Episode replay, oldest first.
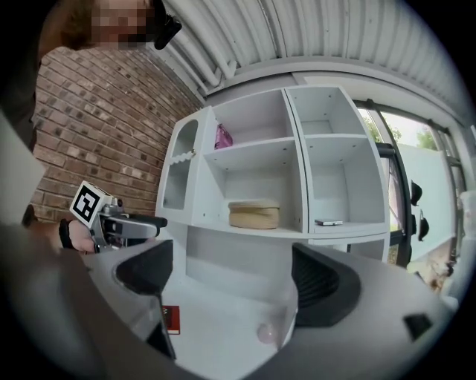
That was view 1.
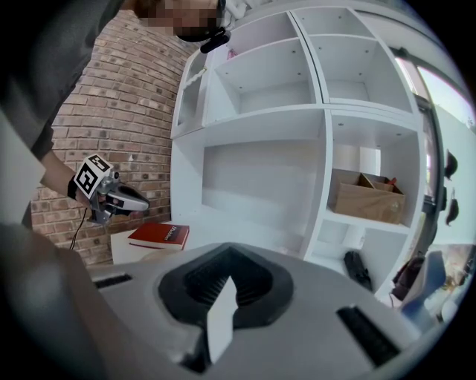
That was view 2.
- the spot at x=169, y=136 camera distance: 67 cm
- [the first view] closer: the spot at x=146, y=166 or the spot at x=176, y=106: The spot at x=146, y=166
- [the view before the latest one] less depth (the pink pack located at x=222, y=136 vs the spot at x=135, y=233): The spot at x=135, y=233
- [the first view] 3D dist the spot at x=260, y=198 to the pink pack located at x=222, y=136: 41 cm
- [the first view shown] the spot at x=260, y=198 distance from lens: 59 cm
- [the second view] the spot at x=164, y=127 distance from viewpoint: 61 cm
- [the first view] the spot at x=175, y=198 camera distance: 51 cm
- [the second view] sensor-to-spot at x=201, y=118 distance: 40 cm
